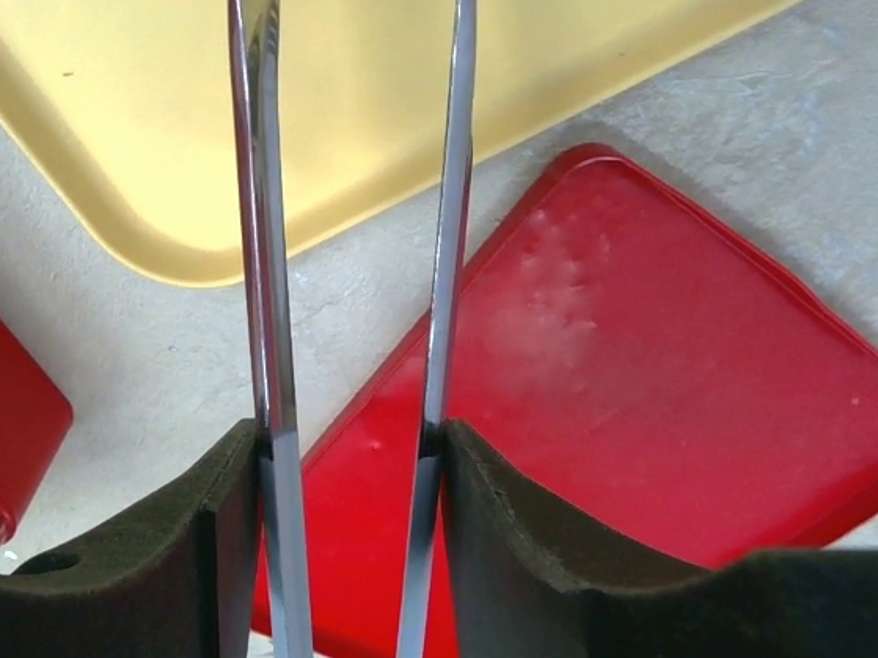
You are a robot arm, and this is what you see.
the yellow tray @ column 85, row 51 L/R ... left
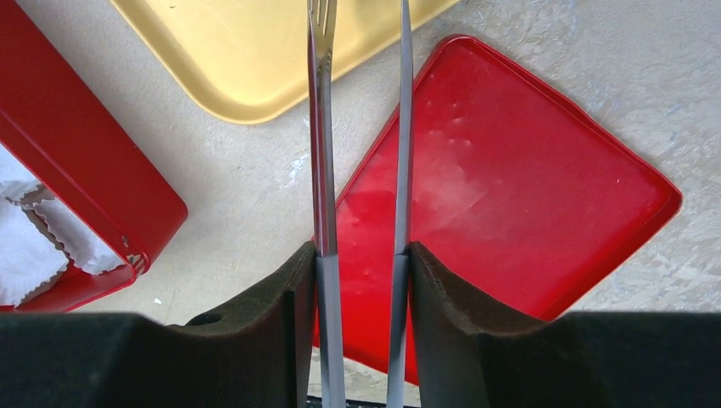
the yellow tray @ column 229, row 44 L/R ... left
